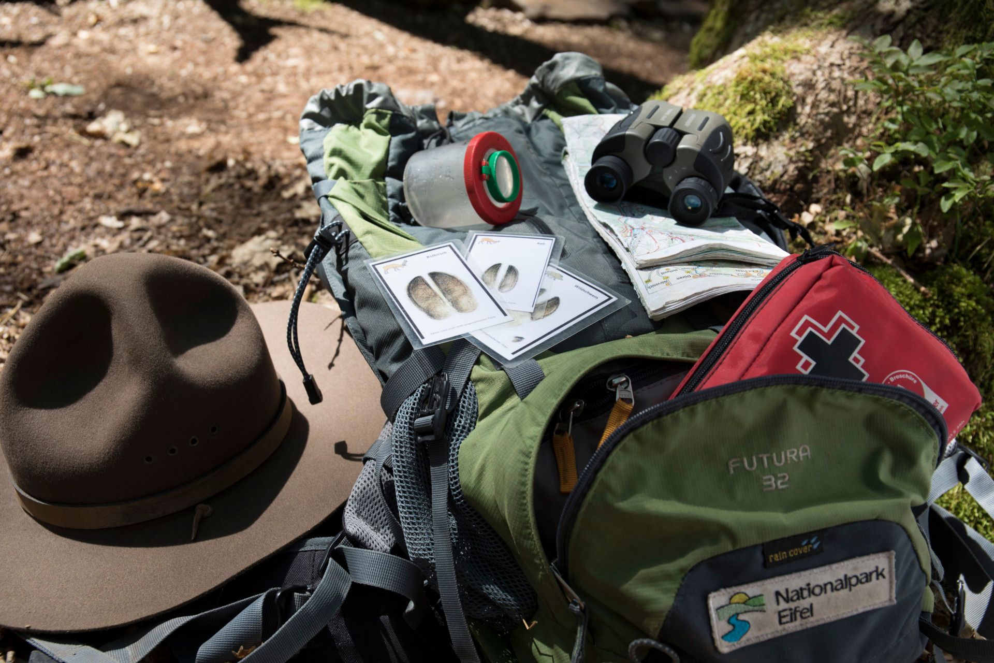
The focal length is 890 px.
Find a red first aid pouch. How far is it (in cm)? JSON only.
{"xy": [835, 338], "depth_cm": 61.6}
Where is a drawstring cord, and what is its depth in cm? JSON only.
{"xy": [298, 296], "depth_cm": 75.7}
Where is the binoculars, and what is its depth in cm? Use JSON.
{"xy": [665, 159], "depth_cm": 79.7}
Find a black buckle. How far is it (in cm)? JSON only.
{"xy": [433, 411], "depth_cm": 63.3}
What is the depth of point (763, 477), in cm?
56.2
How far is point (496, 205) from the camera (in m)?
0.807
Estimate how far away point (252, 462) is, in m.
0.721
